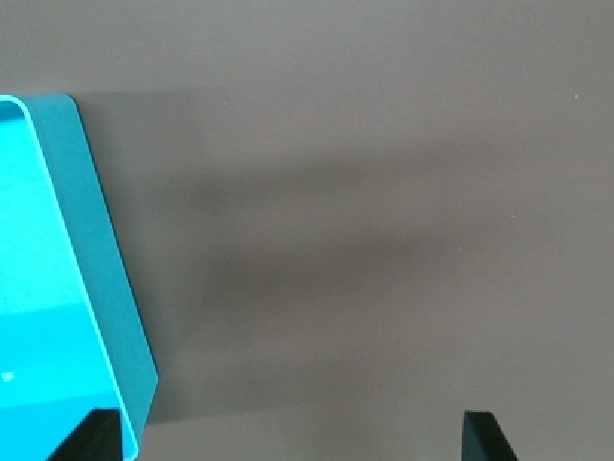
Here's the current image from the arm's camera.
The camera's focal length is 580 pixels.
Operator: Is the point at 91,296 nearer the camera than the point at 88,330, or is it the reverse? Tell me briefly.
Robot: Looks like the point at 91,296.
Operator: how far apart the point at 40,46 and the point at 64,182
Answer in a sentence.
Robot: They're about 13.9 cm apart.
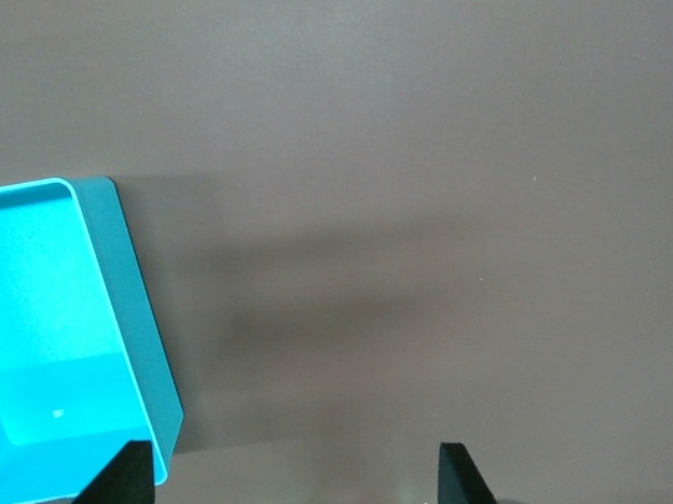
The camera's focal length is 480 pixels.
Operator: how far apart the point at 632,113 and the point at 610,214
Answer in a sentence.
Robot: They're about 10.5 cm apart.
